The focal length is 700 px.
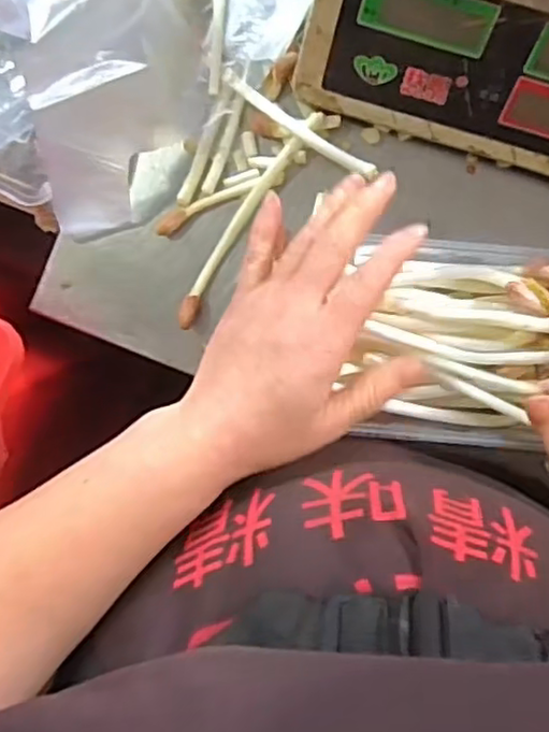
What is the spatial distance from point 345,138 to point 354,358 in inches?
5.32

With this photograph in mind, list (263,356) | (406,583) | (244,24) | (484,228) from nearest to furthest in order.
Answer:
(406,583), (263,356), (244,24), (484,228)

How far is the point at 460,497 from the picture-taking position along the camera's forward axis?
1.134 feet

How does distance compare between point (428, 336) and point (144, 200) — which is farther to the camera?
point (144, 200)

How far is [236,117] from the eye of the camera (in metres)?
0.410

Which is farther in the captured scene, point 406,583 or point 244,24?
point 244,24

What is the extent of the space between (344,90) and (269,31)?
0.056 metres

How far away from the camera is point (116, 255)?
1.432 ft

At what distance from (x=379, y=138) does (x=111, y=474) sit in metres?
0.247

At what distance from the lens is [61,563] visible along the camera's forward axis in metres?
0.307

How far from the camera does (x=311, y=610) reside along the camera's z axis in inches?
11.20

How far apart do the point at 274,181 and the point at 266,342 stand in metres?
0.125

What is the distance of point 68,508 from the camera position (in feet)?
1.047

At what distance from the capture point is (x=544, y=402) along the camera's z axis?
1.134 feet

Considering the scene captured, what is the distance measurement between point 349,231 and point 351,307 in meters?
0.041

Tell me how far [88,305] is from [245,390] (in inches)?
6.14

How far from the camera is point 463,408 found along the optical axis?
402 mm

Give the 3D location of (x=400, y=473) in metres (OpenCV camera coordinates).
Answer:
(0.063, 0.052, 0.354)

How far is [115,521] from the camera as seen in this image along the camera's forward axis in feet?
1.034

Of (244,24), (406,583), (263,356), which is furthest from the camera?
(244,24)

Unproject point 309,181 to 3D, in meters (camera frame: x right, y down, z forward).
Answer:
(0.022, -0.115, 0.422)

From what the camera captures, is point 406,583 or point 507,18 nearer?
point 406,583

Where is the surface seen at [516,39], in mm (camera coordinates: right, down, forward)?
(126, -170, 340)
